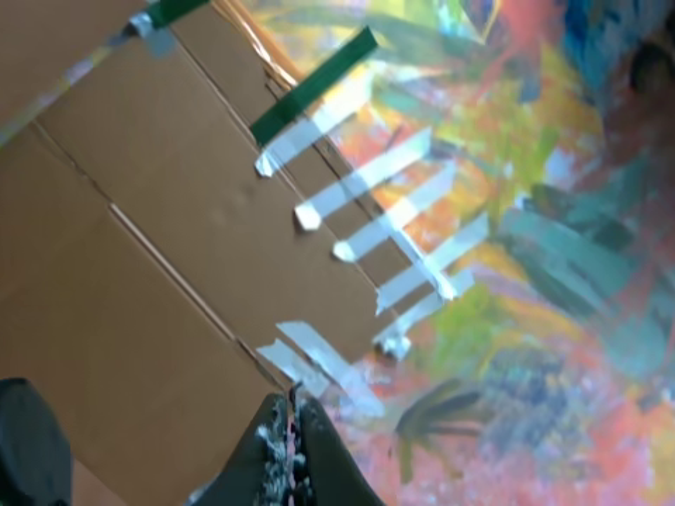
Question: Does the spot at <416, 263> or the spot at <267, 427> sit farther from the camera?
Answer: spot at <416, 263>

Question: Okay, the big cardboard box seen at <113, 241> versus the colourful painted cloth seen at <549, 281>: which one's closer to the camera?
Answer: big cardboard box

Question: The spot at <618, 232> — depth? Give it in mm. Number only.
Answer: 1144

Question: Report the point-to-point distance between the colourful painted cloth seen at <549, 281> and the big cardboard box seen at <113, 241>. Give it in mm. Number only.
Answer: 987

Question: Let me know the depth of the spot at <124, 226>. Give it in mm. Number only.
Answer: 888

